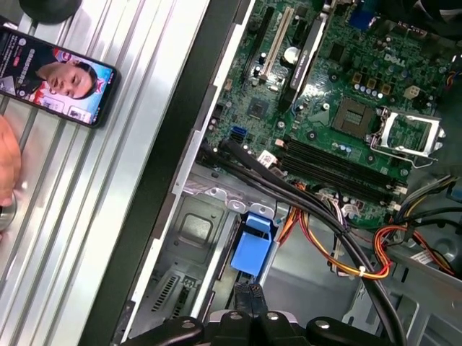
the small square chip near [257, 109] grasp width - 2.2 cm.
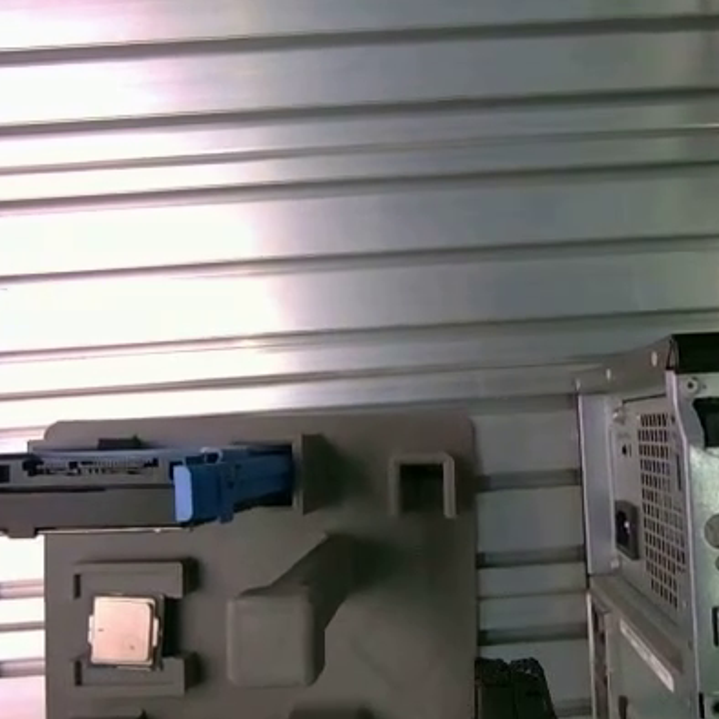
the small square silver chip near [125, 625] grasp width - 3.2 cm.
